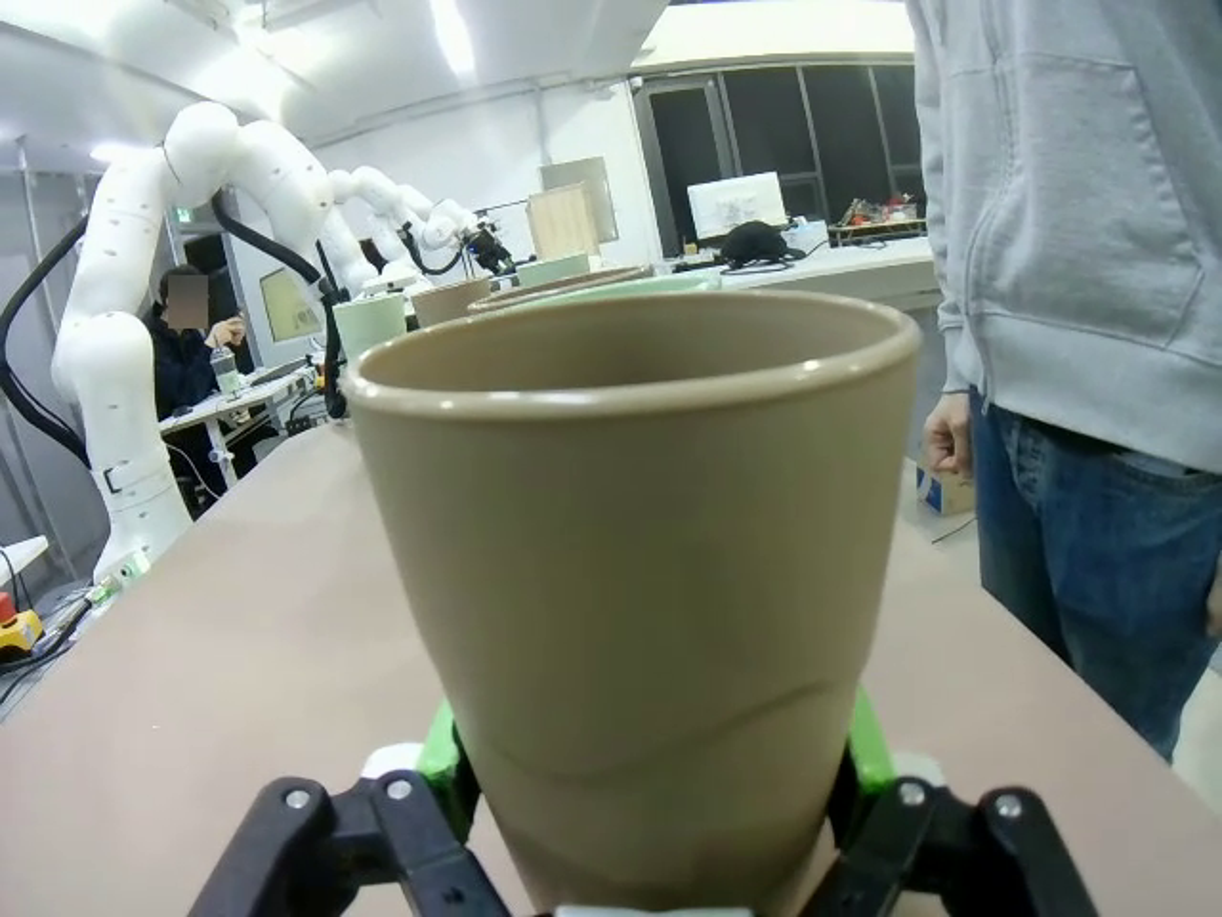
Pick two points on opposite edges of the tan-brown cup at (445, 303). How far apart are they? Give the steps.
True span ≈ 8.2 cm
Endpoints: (416, 312), (490, 291)
Apparent span = √((490 − 416)² + (312 − 291)²) = 77 px
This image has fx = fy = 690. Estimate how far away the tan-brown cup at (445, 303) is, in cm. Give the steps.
Depth = focal length × true span ÷ apparent span = 690 × 8.2 ÷ 77 = 73.5 cm
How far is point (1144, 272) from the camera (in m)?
0.335
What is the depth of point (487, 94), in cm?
539.5
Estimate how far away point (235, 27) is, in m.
2.595
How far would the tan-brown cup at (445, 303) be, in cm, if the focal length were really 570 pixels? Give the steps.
Depth = focal length × true span ÷ apparent span = 570 × 8.2 ÷ 77 = 60.7 cm
